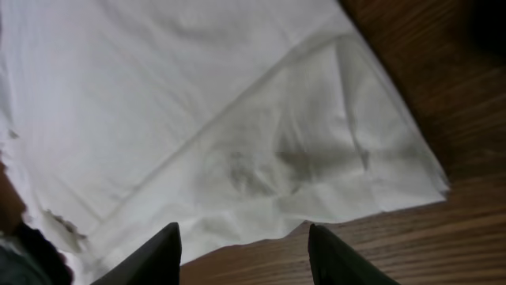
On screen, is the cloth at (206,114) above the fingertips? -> Yes.
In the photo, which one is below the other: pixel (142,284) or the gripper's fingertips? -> In the photo, pixel (142,284) is below the gripper's fingertips.
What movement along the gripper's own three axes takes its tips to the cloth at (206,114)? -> Shift 0.03 meters left, 0.01 meters up and 0.10 meters forward.
